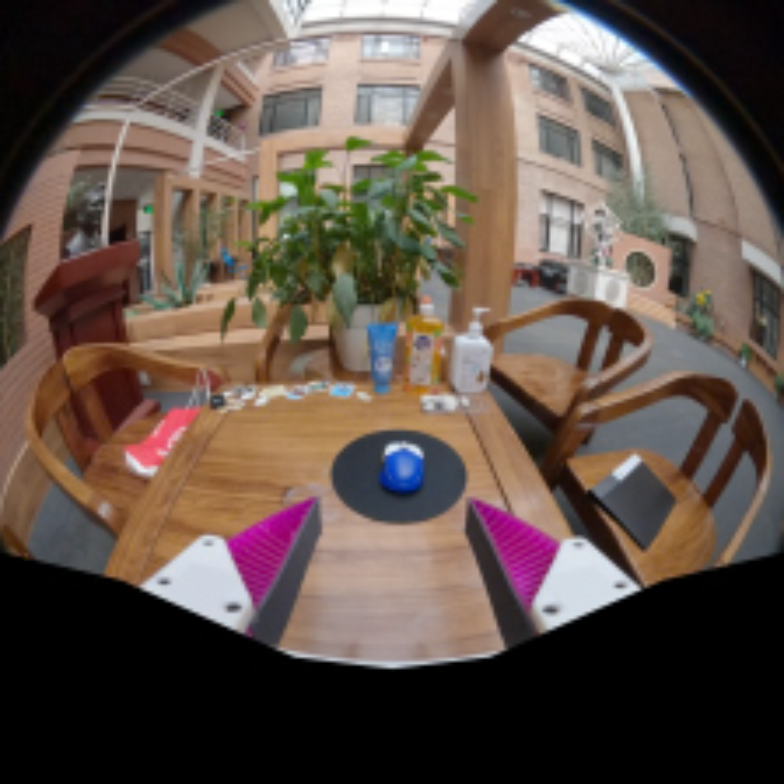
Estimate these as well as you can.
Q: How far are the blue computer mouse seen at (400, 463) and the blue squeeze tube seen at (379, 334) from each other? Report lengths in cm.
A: 31.0
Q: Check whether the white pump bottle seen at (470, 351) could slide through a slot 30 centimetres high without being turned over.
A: Yes.
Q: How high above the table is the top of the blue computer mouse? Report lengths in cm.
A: 4.1
